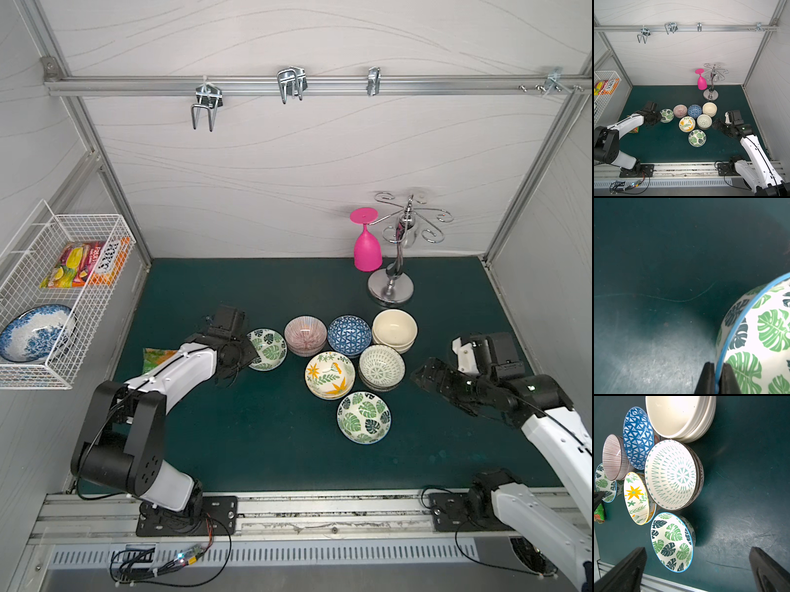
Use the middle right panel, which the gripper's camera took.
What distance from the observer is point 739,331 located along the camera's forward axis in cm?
13.5

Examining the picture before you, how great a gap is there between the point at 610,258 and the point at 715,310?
0.301 ft

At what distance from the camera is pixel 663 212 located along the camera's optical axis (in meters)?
0.12

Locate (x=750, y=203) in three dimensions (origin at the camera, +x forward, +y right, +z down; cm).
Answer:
(12.7, 5.5, -8.2)

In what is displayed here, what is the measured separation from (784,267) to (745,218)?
64 millimetres

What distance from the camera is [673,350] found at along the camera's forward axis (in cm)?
13.9

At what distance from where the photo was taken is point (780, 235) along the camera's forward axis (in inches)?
5.34

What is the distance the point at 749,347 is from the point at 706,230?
0.358 feet

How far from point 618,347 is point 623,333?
0.44 inches

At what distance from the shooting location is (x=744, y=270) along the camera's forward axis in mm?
136

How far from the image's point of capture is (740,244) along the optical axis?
13.2 centimetres

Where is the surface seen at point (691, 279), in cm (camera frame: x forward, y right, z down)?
(13.1, 0.1, -1.4)

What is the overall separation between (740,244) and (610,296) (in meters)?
0.12

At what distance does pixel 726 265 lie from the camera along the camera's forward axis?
0.13 meters

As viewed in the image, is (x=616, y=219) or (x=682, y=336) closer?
(x=616, y=219)

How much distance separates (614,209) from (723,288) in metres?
0.10

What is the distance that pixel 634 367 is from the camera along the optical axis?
13.6cm

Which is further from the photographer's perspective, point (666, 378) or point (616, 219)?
point (666, 378)

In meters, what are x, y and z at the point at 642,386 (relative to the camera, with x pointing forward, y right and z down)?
(0.139, -0.040, 0.072)

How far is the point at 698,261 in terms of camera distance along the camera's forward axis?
5.10 inches
